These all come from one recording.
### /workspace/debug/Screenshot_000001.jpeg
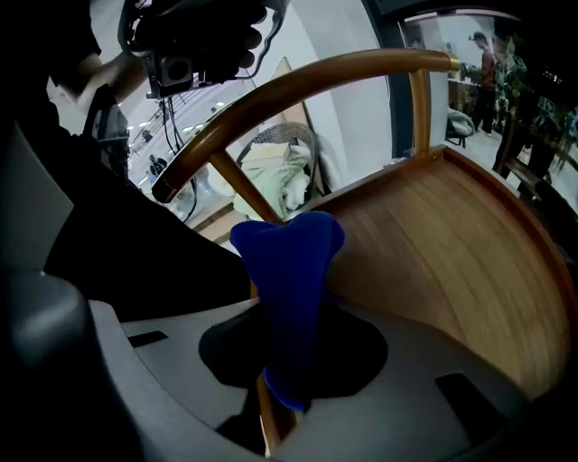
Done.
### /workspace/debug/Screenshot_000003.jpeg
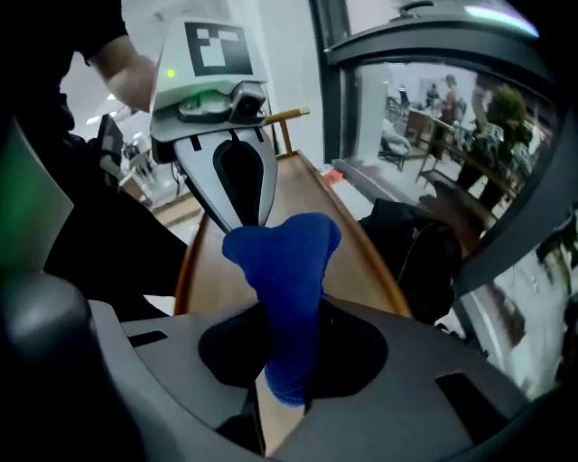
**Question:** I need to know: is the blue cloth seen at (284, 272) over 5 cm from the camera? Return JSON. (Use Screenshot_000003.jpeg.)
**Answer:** {"result": true}

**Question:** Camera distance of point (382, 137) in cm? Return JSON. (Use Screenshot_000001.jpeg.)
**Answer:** {"result_cm": 45.1}

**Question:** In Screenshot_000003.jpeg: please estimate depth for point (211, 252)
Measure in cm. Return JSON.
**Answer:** {"result_cm": 22.4}

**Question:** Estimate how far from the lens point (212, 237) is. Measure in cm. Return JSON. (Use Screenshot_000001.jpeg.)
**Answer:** {"result_cm": 140.8}

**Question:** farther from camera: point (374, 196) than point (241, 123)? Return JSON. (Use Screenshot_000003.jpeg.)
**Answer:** {"result": true}

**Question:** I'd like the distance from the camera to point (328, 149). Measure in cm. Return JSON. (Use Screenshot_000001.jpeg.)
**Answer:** {"result_cm": 65.0}

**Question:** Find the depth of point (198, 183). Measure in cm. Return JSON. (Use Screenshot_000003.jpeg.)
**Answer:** {"result_cm": 8.9}

